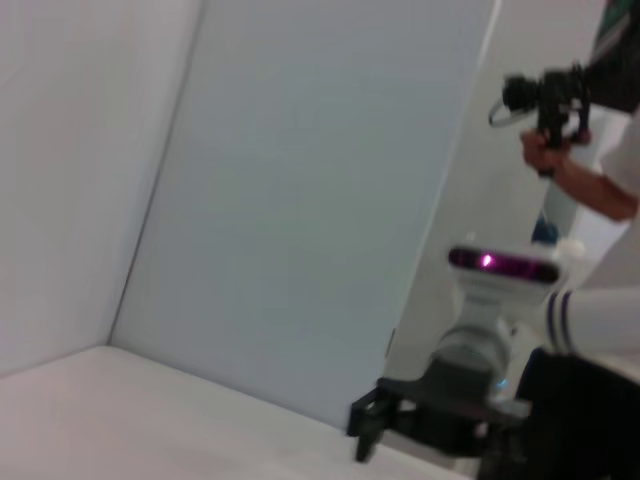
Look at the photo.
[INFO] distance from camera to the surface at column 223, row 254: 90 centimeters
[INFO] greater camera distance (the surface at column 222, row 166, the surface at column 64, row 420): The surface at column 222, row 166
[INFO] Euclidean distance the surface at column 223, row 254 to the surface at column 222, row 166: 13 centimeters
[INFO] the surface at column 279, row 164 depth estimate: 89 centimeters
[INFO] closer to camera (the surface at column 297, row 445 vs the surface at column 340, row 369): The surface at column 297, row 445
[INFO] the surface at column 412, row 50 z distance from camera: 85 centimeters
